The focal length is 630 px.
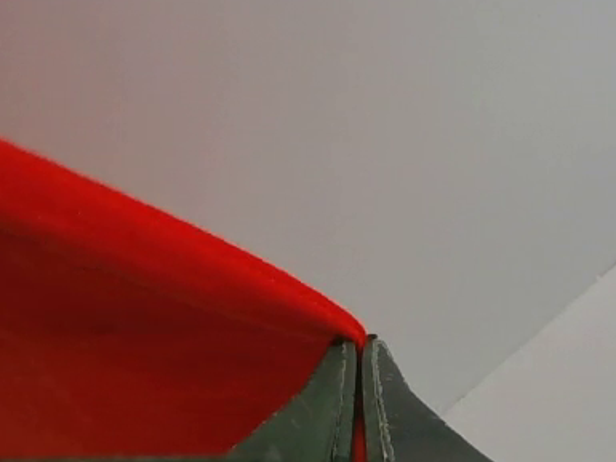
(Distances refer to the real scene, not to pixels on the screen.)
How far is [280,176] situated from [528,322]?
24.3 centimetres

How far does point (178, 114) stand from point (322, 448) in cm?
31.6

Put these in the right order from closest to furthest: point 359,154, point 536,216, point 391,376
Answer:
point 391,376 → point 359,154 → point 536,216

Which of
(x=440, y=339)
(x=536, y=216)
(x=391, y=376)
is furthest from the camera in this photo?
(x=440, y=339)

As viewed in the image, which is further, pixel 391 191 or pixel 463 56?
pixel 391 191

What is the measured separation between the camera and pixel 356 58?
14.18 inches

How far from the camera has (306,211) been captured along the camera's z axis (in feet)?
1.375

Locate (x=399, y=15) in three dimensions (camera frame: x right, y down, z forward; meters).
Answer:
(0.050, -0.117, 0.347)

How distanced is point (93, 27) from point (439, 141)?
205mm

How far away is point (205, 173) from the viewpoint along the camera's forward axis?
398 mm

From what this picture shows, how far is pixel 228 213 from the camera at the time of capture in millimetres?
416

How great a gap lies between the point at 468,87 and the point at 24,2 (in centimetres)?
24.1

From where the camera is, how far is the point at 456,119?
1.269ft

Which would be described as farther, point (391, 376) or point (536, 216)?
point (536, 216)

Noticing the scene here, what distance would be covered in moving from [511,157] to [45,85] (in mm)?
280

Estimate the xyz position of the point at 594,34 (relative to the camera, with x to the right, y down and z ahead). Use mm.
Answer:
(165, -113, 356)

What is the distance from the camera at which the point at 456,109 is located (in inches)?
15.04

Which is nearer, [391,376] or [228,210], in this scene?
[391,376]

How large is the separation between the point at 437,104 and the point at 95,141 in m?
0.203

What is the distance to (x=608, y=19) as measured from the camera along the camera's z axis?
351 millimetres

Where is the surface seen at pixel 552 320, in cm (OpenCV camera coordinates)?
(20.1, 7.3, 49.7)

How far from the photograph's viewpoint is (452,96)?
37.7 cm

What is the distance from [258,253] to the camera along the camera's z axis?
435 millimetres
